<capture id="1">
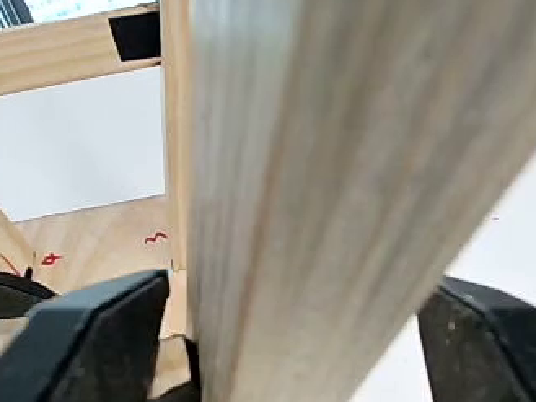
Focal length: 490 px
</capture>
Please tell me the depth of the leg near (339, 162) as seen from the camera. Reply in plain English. The camera depth at the leg near (339, 162) is 5.1 centimeters.
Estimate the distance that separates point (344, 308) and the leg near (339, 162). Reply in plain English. The vector from point (344, 308) to the leg near (339, 162) has a length of 2.2 centimeters.
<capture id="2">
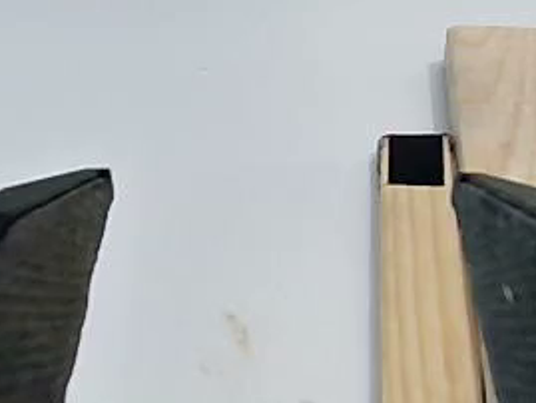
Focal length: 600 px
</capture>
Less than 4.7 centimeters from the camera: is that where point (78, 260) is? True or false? false
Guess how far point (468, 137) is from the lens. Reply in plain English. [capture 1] Point (468, 137) appears at a camera distance of 5.0 centimeters.
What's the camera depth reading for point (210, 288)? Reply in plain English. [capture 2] The distance between the lens and point (210, 288) is 17.8 centimeters.
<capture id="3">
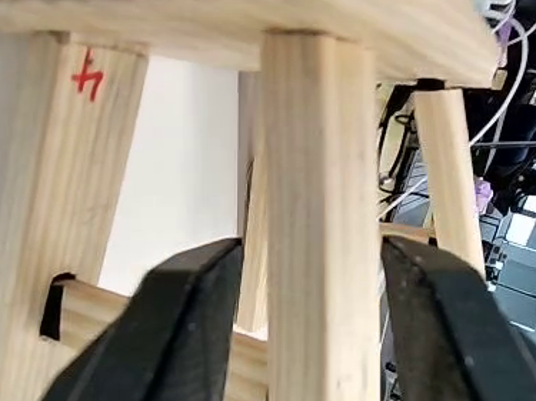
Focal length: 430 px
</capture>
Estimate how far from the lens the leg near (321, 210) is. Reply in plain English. Seen from the camera, the leg near (321, 210) lies at a depth of 7.8 centimeters.
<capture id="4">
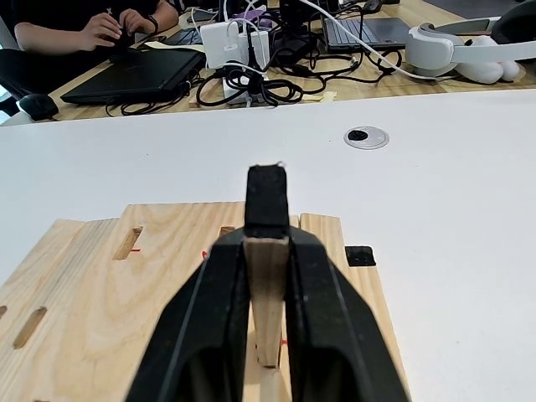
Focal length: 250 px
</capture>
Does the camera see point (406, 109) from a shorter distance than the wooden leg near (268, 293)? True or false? false
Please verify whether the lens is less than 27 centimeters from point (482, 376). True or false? true
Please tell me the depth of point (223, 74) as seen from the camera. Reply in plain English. Along the camera's viewing axis, point (223, 74) is 51.2 centimeters out.
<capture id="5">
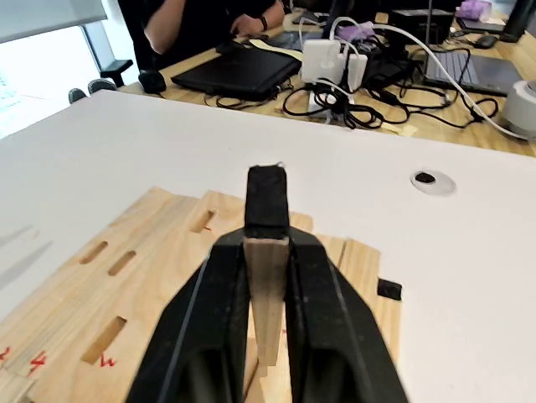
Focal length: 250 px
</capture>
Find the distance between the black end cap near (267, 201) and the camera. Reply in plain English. The distance from the camera to the black end cap near (267, 201) is 7.9 centimeters.
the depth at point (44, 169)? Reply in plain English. The depth of point (44, 169) is 39.7 centimeters.
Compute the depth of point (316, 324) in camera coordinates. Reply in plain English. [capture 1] Point (316, 324) is at a depth of 6.5 centimeters.
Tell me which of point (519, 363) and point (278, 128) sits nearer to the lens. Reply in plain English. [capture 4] Of point (519, 363) and point (278, 128), the camera is closer to point (519, 363).
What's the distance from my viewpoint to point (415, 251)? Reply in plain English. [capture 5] From the look of it, point (415, 251) is 27.6 centimeters from the camera.
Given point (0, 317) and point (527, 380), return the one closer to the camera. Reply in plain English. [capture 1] Of point (0, 317) and point (527, 380), the shallower in depth is point (527, 380).
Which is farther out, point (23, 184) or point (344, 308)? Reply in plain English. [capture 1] Between point (23, 184) and point (344, 308), the more distant from the lens is point (23, 184).
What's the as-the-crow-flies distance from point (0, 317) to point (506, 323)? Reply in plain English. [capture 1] Measured point to point, point (0, 317) and point (506, 323) are 22.8 centimeters apart.
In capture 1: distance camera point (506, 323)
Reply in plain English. The z-distance from the camera to point (506, 323) is 6.6 centimeters.
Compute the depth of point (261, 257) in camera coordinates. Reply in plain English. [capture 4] The camera is separated from point (261, 257) by 7.5 centimeters.
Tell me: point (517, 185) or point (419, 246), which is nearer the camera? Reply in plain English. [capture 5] Of point (517, 185) and point (419, 246), nearest the camera position is point (419, 246).
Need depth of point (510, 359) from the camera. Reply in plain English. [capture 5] The depth of point (510, 359) is 20.1 centimeters.
